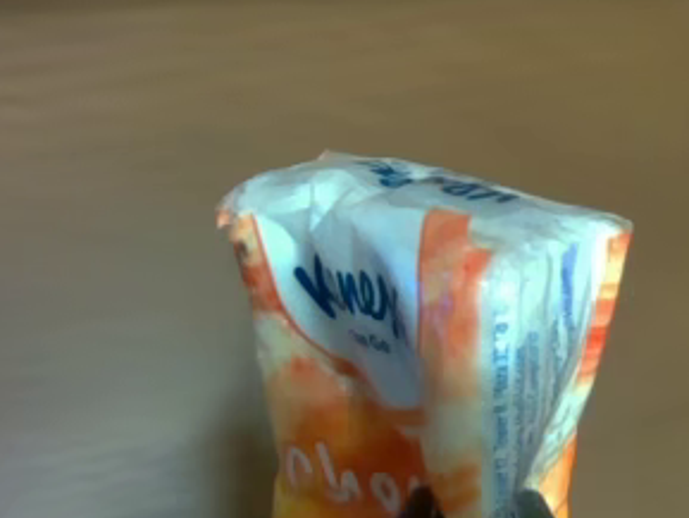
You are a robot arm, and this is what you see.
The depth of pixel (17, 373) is 0.215 m.
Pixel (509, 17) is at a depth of 0.291 m.
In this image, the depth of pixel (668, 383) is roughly 0.242 m.
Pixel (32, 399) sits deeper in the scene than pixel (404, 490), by 0.111 m.
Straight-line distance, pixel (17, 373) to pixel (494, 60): 0.185 m.
